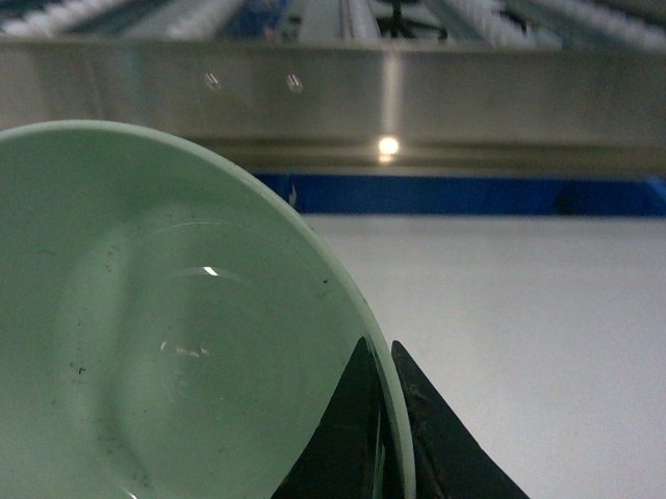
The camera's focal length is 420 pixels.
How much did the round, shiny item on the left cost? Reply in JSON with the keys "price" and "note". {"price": null, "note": "The photo can't show what it cost."}
Give me the depth of the green bowl at <168, 334>. Use millimetres. 119 millimetres
When you look at this photo, can you tell me which of the two, the spot at pixel <411, 316> or the spot at pixel <19, 208>, is positioned farther away from the camera that took it? the spot at pixel <411, 316>
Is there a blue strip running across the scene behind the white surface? Yes, there is.
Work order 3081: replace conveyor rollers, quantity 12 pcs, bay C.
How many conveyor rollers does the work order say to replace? The work order says to replace 12 pcs.
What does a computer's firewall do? It monitors network traffic and blocks connections that break its security rules.
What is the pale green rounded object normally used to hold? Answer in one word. Food
